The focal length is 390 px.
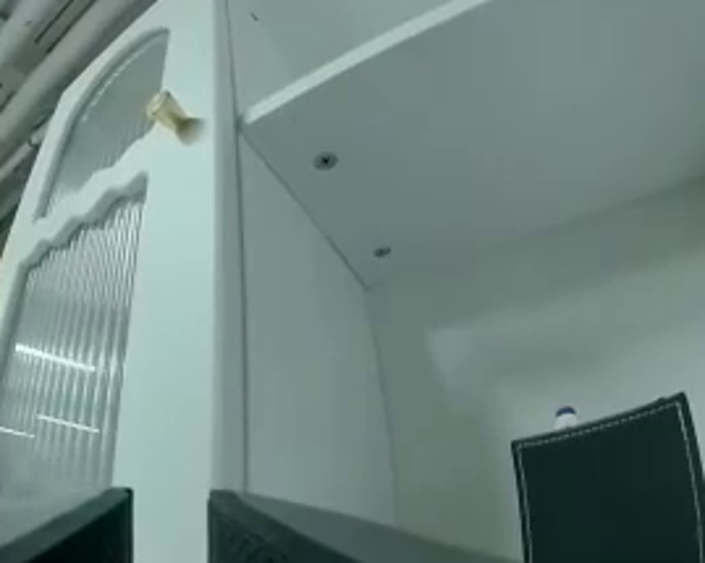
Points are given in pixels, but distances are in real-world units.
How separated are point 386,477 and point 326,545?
28.1cm

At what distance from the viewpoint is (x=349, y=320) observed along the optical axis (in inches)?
13.32

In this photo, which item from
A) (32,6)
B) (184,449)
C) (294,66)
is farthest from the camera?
(32,6)

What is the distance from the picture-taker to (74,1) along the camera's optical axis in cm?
101.9

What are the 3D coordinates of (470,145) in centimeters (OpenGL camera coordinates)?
(8.5, 9.3, -28.8)

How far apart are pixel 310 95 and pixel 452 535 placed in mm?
340

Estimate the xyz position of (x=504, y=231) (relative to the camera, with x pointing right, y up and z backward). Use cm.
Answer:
(13.9, 4.5, -38.4)

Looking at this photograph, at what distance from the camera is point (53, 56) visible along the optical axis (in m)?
0.860

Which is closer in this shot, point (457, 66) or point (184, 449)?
point (184, 449)

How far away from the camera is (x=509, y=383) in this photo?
34.9 cm

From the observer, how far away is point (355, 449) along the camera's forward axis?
0.885 feet

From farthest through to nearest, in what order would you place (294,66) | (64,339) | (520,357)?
(294,66), (520,357), (64,339)

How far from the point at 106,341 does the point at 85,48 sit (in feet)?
3.763

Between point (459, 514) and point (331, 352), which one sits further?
point (459, 514)

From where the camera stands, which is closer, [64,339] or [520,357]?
[64,339]

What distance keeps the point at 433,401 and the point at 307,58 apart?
449 millimetres

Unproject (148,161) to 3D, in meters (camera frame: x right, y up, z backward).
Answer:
(-0.129, 0.084, -0.233)

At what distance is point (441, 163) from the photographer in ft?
0.977

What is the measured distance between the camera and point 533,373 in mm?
346

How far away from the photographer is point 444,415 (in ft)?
1.165

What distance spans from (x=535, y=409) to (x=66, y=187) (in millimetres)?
468

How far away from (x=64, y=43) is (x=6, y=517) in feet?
4.294

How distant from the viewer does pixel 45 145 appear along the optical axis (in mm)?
376
